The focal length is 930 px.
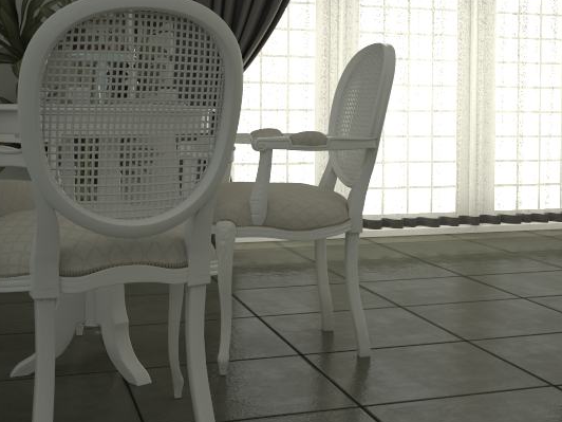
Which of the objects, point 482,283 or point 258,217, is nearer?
point 258,217

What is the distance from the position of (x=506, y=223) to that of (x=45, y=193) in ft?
15.8

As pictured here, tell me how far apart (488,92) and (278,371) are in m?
3.49

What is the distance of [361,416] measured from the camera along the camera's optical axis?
254 centimetres

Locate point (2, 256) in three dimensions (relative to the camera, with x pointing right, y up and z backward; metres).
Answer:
(-0.61, -0.10, -2.14)

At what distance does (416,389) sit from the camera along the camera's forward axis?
2.77 metres

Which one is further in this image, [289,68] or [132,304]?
[289,68]

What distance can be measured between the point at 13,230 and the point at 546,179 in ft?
14.6

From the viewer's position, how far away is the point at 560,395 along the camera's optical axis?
8.83 feet

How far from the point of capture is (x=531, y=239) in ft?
19.5

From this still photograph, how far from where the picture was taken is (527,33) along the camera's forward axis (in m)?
5.88

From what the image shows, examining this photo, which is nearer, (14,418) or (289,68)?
(14,418)

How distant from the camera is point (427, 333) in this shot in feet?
11.3

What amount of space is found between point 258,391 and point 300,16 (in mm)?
3189

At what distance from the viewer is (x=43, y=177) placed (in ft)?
6.47

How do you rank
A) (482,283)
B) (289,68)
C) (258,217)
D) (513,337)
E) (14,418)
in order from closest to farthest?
(14,418) → (258,217) → (513,337) → (482,283) → (289,68)

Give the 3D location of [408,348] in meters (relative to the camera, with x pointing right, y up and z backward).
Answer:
(0.44, -0.47, -3.25)

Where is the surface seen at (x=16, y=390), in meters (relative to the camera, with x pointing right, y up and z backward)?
(-0.76, -0.52, -2.83)

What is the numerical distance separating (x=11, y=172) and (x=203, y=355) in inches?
131

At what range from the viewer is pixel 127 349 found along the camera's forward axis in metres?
2.93

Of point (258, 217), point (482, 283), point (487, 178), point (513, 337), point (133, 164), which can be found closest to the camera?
point (258, 217)

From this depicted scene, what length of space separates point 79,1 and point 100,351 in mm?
1653

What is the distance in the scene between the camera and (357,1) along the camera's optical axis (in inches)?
219
